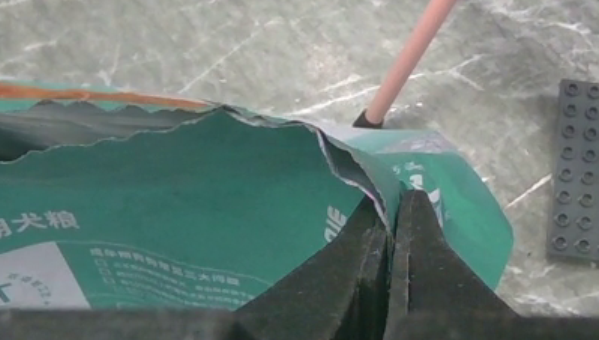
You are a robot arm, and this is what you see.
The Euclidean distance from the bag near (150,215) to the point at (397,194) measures 6 centimetres.
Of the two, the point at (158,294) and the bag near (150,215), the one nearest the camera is the bag near (150,215).
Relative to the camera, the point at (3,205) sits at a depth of 16 centimetres.
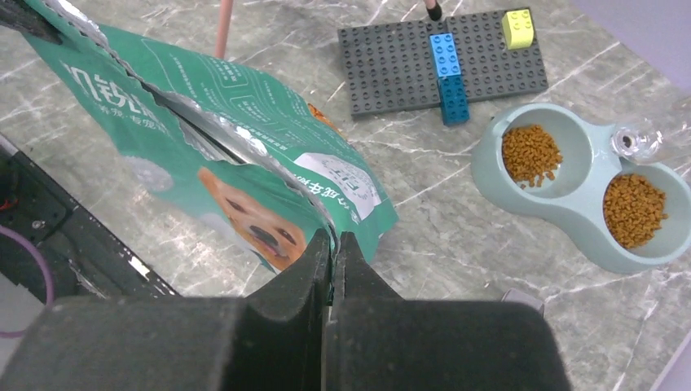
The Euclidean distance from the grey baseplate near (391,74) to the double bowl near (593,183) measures 30 centimetres.
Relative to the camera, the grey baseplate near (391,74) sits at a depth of 50 centimetres.
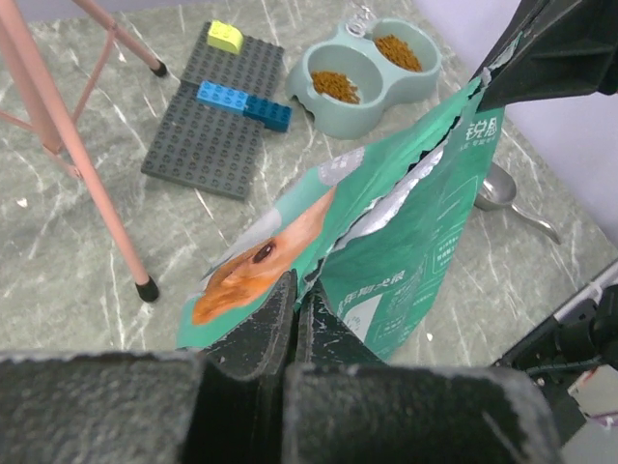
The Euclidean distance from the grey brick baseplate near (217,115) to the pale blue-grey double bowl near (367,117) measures 22 centimetres.
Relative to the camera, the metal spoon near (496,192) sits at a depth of 66 centimetres.
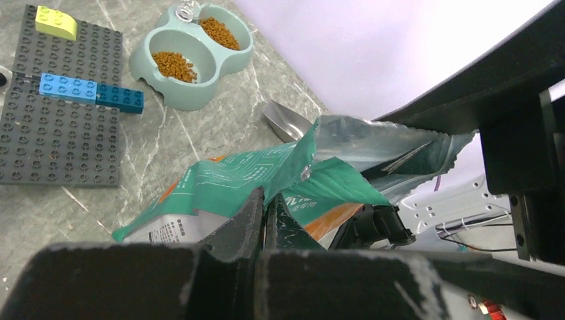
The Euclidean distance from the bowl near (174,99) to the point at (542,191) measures 50 centimetres.
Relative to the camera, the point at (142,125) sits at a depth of 47 centimetres.
